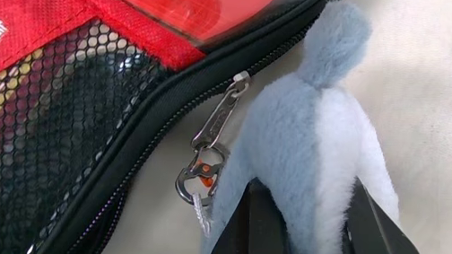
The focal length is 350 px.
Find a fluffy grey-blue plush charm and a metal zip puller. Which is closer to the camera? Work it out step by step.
Fluffy grey-blue plush charm: pixel (315, 148), depth: about 6.9 cm
Metal zip puller: pixel (218, 122), depth: about 11.8 cm
Compare the depths: 6.9 < 11.8
Closer: fluffy grey-blue plush charm
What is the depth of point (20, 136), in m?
0.11
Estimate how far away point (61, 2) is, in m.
0.11
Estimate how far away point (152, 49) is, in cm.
10.6
